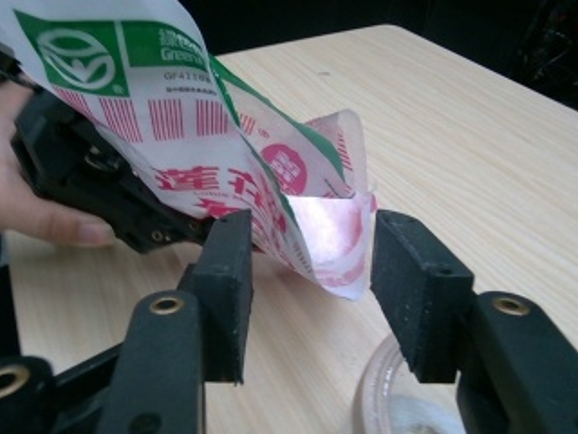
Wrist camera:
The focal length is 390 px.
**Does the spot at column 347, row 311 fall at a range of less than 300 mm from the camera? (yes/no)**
Yes

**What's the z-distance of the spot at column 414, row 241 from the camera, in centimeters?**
9 cm

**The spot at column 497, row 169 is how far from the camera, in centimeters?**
38 cm

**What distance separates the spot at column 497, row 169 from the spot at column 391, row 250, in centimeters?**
35 cm

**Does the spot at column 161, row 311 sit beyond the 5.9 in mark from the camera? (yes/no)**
No

